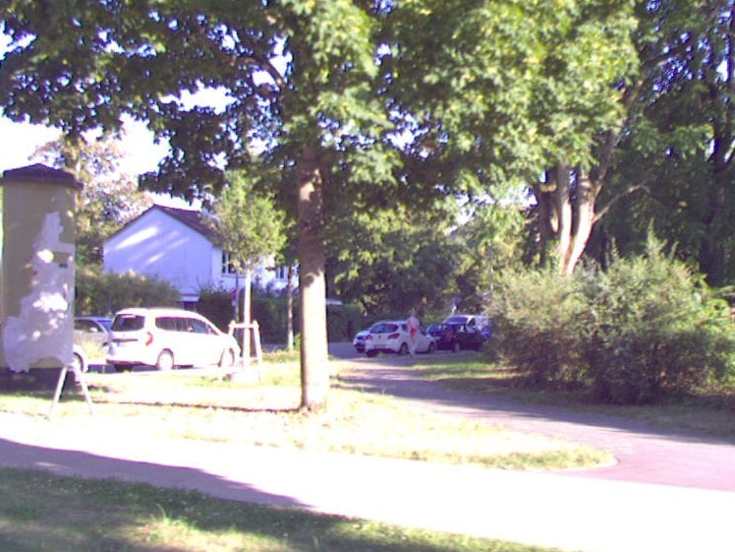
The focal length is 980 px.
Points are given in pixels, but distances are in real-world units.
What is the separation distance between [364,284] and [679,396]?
55.8 meters

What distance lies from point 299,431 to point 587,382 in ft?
19.6

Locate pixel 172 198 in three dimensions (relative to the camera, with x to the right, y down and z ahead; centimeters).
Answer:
(-289, -111, 1457)

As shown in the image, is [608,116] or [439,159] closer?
[608,116]

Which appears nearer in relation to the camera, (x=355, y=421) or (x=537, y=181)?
(x=537, y=181)

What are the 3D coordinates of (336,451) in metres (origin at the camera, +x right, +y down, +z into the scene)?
(-0.32, 1.81, 10.38)

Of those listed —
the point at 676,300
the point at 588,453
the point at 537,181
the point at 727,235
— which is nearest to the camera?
the point at 588,453

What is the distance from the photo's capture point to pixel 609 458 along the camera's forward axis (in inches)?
402

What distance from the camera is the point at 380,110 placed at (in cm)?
921

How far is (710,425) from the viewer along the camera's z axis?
12.5 m

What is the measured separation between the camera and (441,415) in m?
14.8

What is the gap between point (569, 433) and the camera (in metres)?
12.4

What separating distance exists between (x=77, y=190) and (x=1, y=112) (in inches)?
301

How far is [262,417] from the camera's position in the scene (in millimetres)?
13020

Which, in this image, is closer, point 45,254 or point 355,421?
point 355,421

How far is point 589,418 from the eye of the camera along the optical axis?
13.9m

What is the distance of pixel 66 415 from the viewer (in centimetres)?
1450

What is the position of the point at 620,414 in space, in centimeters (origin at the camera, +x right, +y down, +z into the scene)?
(365, 194, 1405)

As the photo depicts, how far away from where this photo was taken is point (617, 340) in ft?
48.1

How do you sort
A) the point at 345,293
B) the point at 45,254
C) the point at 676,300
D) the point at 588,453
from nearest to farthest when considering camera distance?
the point at 588,453
the point at 676,300
the point at 45,254
the point at 345,293

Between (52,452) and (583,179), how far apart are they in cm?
2365

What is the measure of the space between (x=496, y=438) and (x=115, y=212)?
65.9m

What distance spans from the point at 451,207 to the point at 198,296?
46901 millimetres
